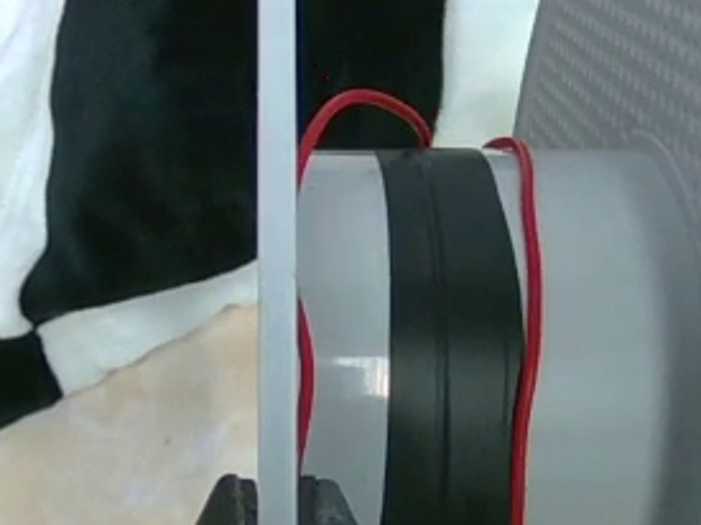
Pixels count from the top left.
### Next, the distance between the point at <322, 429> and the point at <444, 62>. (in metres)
0.213 metres

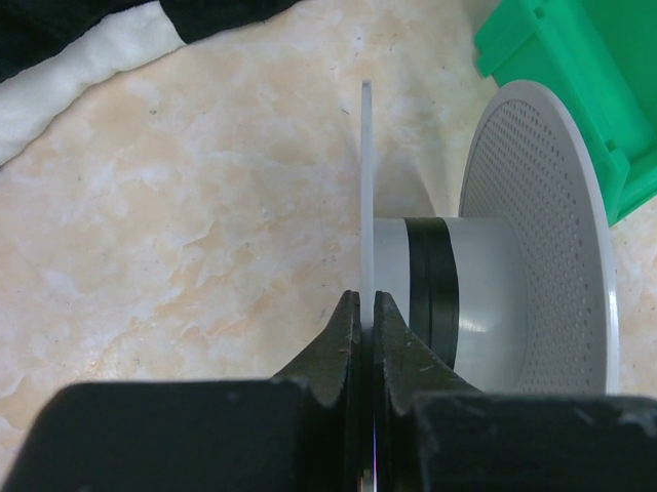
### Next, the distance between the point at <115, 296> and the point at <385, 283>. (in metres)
0.204 metres

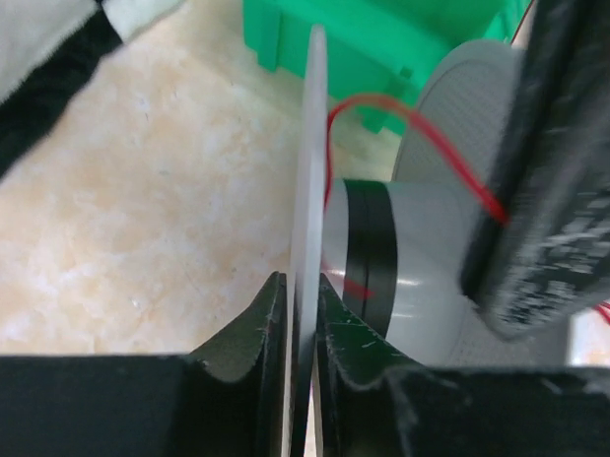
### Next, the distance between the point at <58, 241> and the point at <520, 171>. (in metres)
0.290 metres

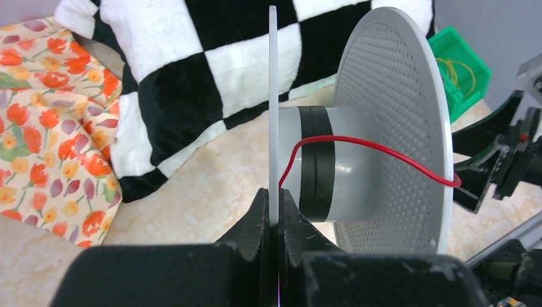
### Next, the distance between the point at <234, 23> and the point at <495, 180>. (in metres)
0.377 metres

